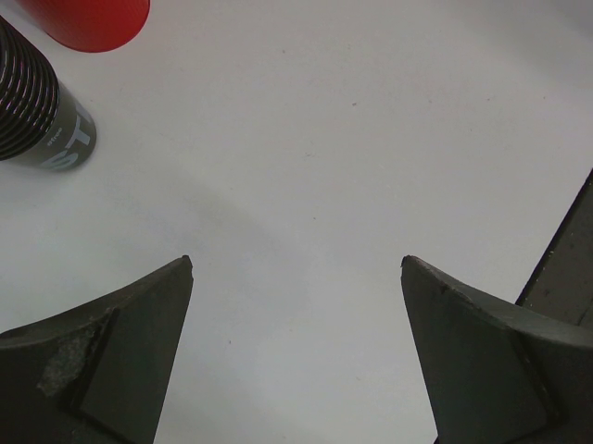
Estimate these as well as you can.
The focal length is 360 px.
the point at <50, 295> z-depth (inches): 12.3
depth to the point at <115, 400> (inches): 3.5
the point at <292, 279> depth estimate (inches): 13.3
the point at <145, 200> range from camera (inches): 12.9
